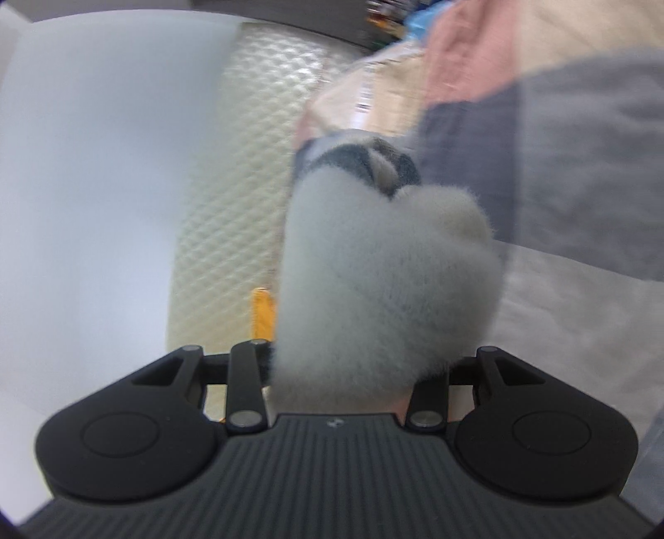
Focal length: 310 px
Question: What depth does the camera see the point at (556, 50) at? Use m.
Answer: Roughly 0.163 m

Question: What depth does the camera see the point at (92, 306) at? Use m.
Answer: Roughly 1.086 m

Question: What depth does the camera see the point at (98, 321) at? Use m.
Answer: Roughly 1.103 m

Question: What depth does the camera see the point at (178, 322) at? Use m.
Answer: Roughly 1.058 m

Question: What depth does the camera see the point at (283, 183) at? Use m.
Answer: Roughly 0.990 m

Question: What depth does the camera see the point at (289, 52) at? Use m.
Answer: Roughly 0.896 m

